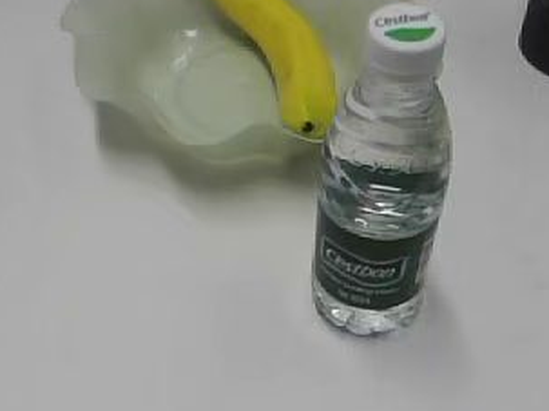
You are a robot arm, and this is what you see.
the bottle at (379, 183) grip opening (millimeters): 56
